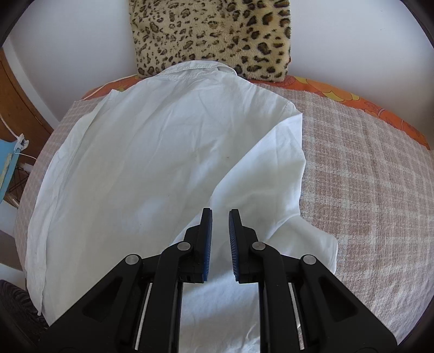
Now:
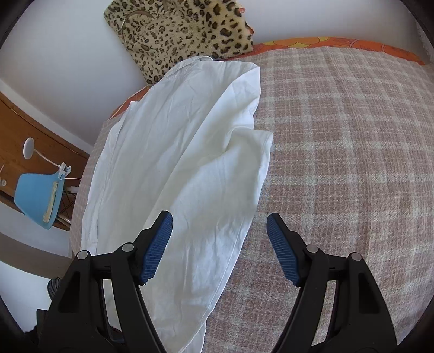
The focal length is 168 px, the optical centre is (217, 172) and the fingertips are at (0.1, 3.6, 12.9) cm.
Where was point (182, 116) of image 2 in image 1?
[184, 144]
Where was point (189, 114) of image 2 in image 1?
[196, 147]
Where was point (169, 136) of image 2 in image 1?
[158, 168]
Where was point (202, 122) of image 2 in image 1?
[223, 172]
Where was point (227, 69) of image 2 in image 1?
[259, 98]
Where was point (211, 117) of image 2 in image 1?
[239, 172]
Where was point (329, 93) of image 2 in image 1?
[366, 175]
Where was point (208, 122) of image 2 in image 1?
[234, 178]
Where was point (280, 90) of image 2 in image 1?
[322, 156]
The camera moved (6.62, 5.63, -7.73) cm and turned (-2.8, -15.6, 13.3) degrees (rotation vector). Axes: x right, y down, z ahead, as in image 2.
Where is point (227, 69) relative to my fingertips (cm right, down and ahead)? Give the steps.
Match in image 1: (259, 98)
Lens distortion: significant, but it mostly cancels in the depth
With the camera's turn undone = (259, 98) rotated by (2.8, 15.6, -13.3) degrees = (291, 65)
Parallax in x = 291 - 227 = 64 px
Pixels from centre = 291 - 217 = 74 px
Depth = (focal length × move right - pixels from centre × move ahead) / parallax = (168 × 6.62 - 74 × (-7.73)) / 64 = (1112.16 - (-572.02)) / 64 = 1684.18 / 64 = 26.3 cm
Right of the camera ≈ 1.9 cm
Down from the camera ≈ -18.4 cm
From the fingertips = (right, down, depth) - fingertips = (1.9, -18.4, 26.3) - (0.1, 3.6, 12.9) = (1.8, -22.0, 13.4) cm
Would the fingertips close on that exact spot? no
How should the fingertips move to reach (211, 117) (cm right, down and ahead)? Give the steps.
Match in image 1: (239, 172)
Lens distortion: small
With the camera's turn undone = (239, 172) rotated by (2.8, 15.6, -13.3) degrees = (287, 152)
Parallax in x = 287 - 211 = 76 px
Pixels from centre = 287 - 217 = 70 px
Depth = (focal length × move right - pixels from centre × move ahead) / parallax = (168 × 6.62 - 70 × (-7.73)) / 76 = (1112.16 - (-541.1)) / 76 = 1653.26 / 76 = 21.8 cm
Right of the camera = (x - centre x) × depth / focal length = (211 - 217) × 21.8 / 168 = -0.8 cm
Down from the camera = (y - centre y) × depth / focal length = (117 - 172) × 21.8 / 168 = -7.1 cm
From the fingertips = (right, down, depth) - fingertips = (-0.8, -7.1, 21.8) - (0.1, 3.6, 12.9) = (-0.9, -10.7, 8.9) cm
Would the fingertips close on that exact spot? no
